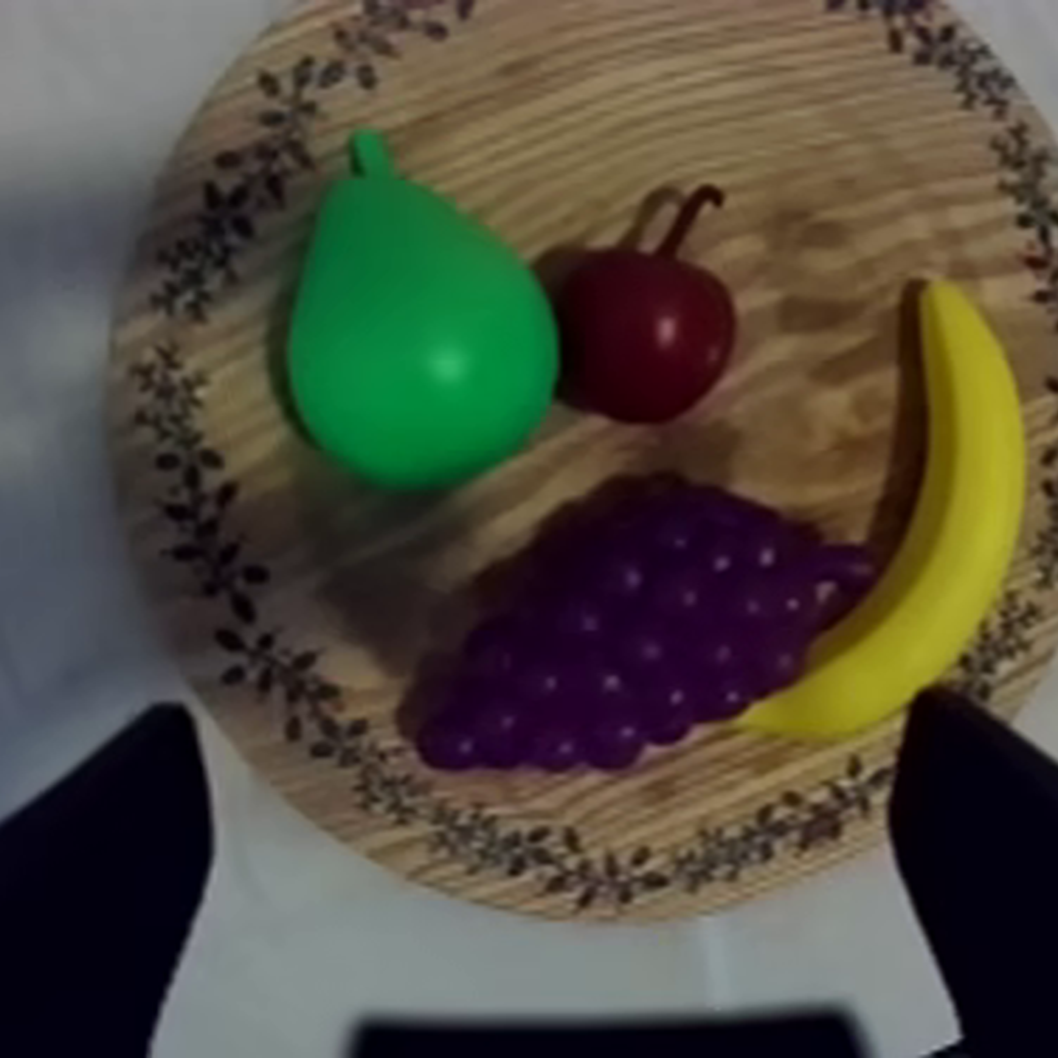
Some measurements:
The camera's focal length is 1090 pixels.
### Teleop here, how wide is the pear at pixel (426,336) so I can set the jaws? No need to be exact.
8 cm.

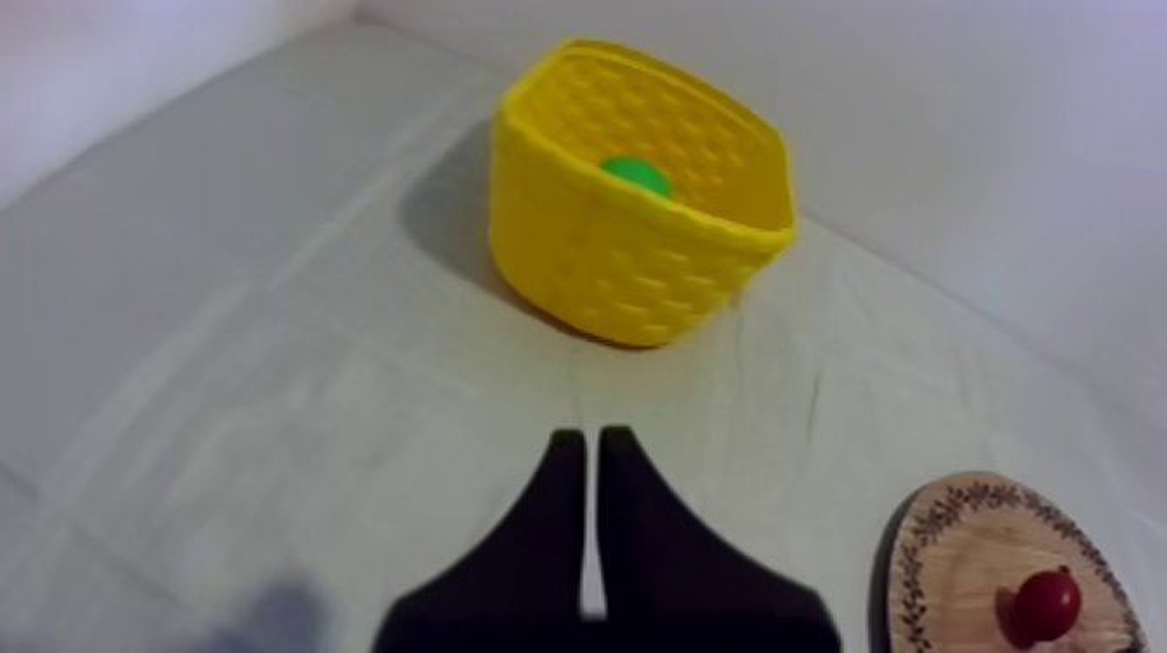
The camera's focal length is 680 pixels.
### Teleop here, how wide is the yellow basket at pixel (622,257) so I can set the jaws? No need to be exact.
18 cm.

